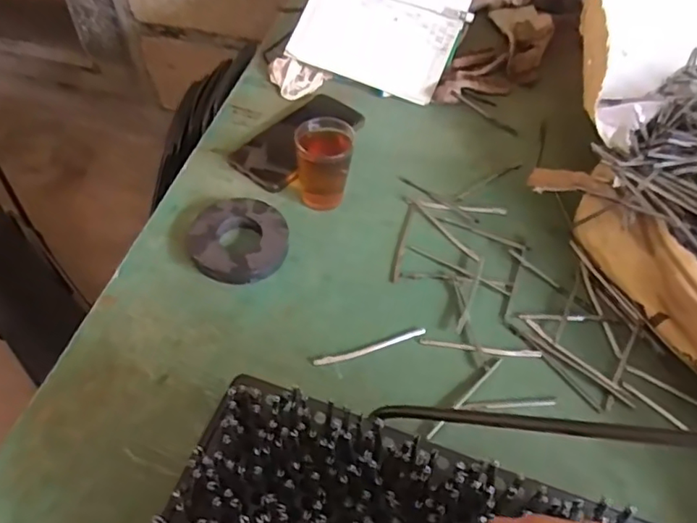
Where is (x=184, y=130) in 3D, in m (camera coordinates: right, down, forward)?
(-0.199, -0.159, 0.670)

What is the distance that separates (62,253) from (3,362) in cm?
34.8

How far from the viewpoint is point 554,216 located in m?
0.60

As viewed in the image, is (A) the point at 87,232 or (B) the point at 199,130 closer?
(B) the point at 199,130

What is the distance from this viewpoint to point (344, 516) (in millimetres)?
292

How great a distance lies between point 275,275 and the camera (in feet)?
1.77

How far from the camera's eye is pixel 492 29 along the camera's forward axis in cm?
81.2

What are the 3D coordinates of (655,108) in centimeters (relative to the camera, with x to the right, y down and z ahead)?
(32.1, -16.0, 60.7)

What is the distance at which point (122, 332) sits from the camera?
19.17 inches

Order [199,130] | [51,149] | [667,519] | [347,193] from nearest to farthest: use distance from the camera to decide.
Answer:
[667,519], [347,193], [199,130], [51,149]

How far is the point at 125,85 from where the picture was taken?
55.05 inches

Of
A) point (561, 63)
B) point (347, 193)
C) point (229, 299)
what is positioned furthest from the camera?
point (561, 63)

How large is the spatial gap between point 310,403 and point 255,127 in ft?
1.40

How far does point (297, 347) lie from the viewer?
49.4cm

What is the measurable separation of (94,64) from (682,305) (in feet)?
4.50

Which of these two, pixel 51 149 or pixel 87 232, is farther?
pixel 87 232

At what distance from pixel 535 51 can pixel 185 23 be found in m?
0.84

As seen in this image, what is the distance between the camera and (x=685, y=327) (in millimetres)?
485

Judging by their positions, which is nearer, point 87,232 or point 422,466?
point 422,466

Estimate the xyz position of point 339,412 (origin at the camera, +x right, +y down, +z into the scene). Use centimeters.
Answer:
(-0.5, 9.1, 33.9)

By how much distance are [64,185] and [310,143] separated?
42.46 inches

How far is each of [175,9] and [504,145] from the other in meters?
0.90
